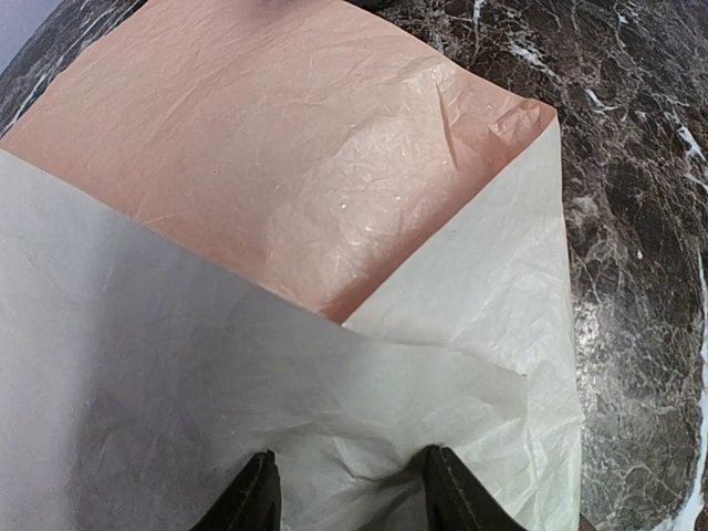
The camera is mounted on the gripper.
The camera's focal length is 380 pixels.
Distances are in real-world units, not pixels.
How distant is the spot at [595, 292] from the spot at [581, 475]?
About 6.0 cm
The spot at [165, 210] closer than the spot at [595, 292]?
No
what depth is the spot at [116, 73] at
About 19.5 cm
Guess how far the spot at [310, 466] is from the lens.
About 9.3 cm
How far off is the spot at [581, 475] from whoever took this picture?
About 8.9 cm
What distance separates the spot at [310, 466] from the spot at [116, 73]?
About 24.9 cm
Which is nearest the camera out of the spot at [549, 422] and the spot at [117, 81]?
The spot at [549, 422]
